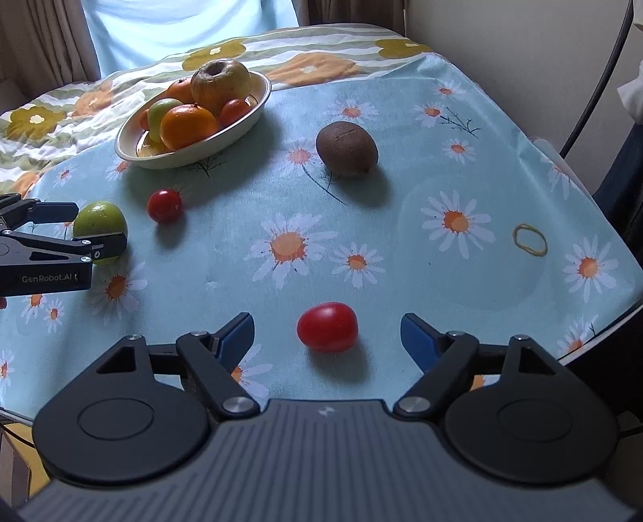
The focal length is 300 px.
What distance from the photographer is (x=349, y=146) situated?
233 millimetres

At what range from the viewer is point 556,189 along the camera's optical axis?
0.704 feet

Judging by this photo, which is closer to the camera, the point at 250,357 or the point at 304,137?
the point at 250,357

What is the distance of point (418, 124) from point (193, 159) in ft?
0.789

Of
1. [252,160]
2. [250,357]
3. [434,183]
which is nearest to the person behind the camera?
[250,357]

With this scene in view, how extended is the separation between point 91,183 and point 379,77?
441mm

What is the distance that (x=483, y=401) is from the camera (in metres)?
0.053

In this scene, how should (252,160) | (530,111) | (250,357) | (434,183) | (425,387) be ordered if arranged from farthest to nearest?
(530,111)
(252,160)
(434,183)
(250,357)
(425,387)

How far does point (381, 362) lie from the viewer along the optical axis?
16.8 cm

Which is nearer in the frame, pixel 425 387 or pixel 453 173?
pixel 425 387

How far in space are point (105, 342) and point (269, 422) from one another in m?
0.209

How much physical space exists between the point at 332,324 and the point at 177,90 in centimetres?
33.9

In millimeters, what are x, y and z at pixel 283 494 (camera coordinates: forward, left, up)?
(34, 6, -38)

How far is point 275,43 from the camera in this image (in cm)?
92.3

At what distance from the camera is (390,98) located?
337 mm

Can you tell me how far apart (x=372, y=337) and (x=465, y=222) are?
0.122m

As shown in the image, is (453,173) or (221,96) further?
(221,96)

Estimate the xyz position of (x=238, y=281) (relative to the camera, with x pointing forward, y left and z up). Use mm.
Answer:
(206, 61, -25)

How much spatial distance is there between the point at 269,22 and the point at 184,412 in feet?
5.672

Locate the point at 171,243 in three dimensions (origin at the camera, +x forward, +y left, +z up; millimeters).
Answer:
(229, 128, 3)

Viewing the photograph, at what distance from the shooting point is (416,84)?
0.359 m

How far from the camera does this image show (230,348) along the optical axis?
0.103 m

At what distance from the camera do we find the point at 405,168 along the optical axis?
10.27 inches
